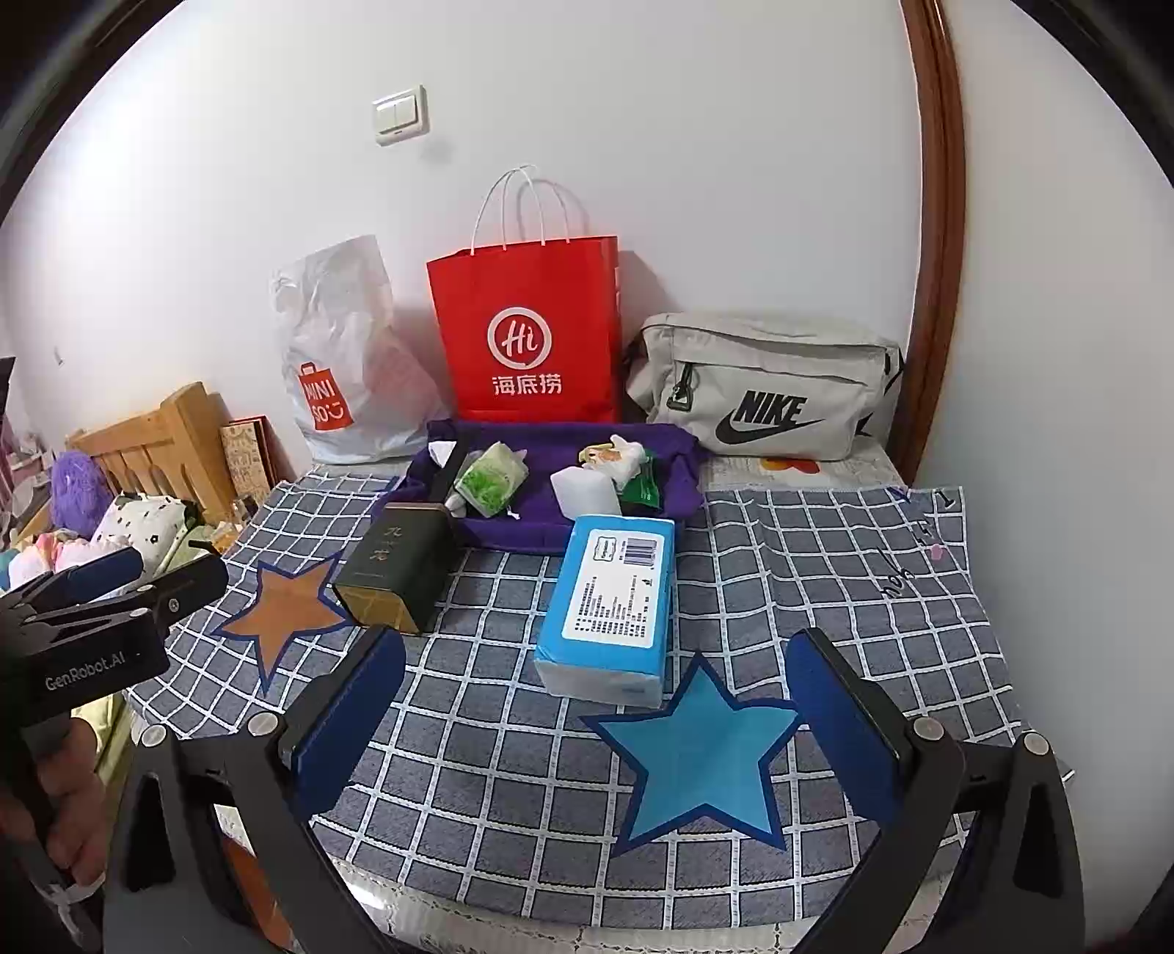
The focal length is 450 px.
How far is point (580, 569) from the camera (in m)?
0.355
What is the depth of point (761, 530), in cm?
44.8
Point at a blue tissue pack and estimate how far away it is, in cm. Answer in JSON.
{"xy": [601, 641], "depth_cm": 30.1}
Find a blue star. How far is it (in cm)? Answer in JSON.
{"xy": [698, 756], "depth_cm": 27.2}
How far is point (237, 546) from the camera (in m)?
0.468
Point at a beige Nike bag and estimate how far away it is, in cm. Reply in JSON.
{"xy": [760, 385], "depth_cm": 52.0}
